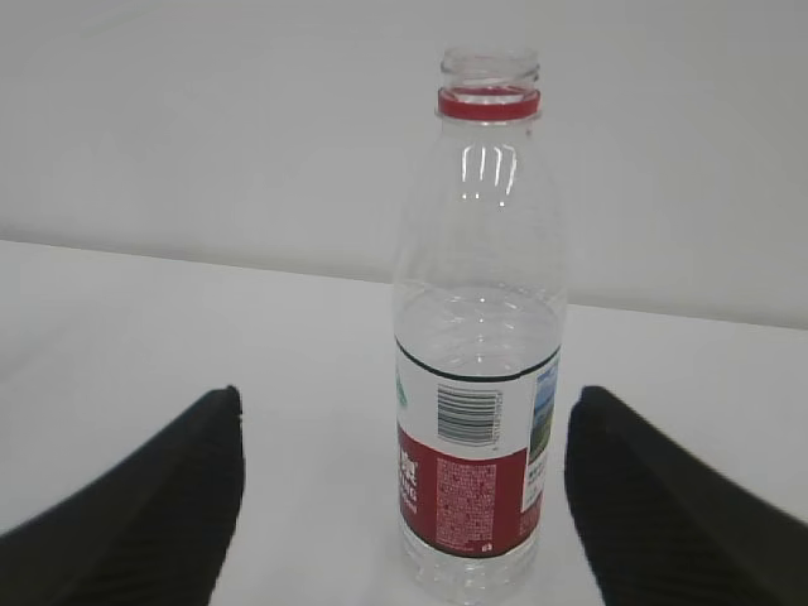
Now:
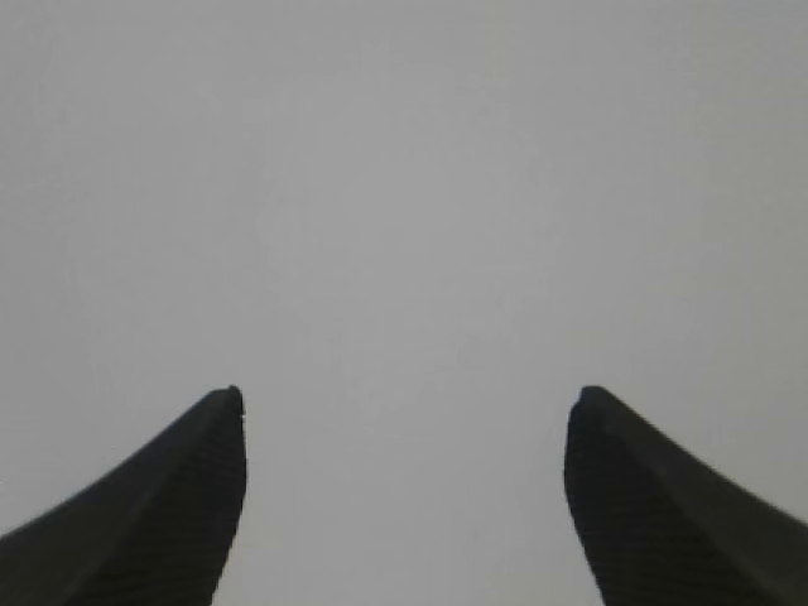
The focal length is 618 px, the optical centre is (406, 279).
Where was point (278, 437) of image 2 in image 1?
out of view
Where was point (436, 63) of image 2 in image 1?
out of view
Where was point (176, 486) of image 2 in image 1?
on the gripper
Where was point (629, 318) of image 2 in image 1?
out of view
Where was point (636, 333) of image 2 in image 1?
out of view
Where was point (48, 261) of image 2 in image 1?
out of view
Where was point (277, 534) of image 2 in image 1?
[329, 62]
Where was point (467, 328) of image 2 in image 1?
out of view
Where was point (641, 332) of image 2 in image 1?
out of view
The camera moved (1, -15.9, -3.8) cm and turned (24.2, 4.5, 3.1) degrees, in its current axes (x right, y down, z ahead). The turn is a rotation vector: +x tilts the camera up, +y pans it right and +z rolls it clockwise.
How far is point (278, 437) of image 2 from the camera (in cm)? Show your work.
Same point in image 1: out of view, so can't triangulate
Depth by eye ~ 48.5 cm
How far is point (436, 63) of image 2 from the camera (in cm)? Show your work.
Same point in image 1: out of view, so can't triangulate
Depth by eye ~ 45.0 cm
